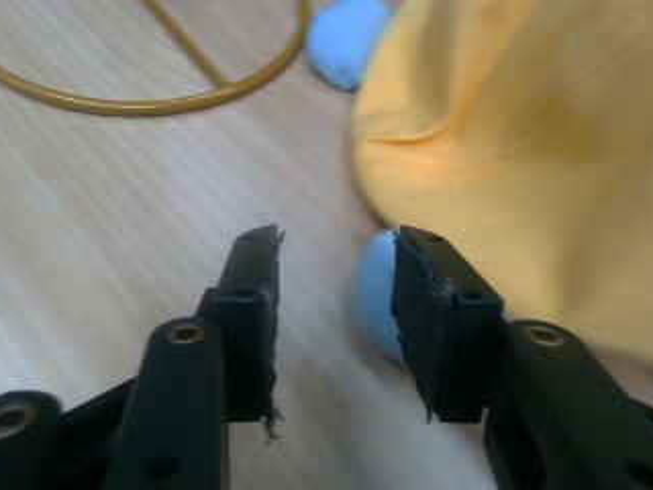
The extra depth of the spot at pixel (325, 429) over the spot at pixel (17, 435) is 3.0 inches.
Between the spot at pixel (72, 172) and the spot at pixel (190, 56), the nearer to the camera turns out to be the spot at pixel (72, 172).
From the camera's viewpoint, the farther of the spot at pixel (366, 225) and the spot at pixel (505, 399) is the spot at pixel (366, 225).
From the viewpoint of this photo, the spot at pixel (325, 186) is 6.7 inches away.
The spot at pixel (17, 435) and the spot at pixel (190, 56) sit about 6.8 inches from each other.
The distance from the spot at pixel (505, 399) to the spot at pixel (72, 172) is 5.8 inches.
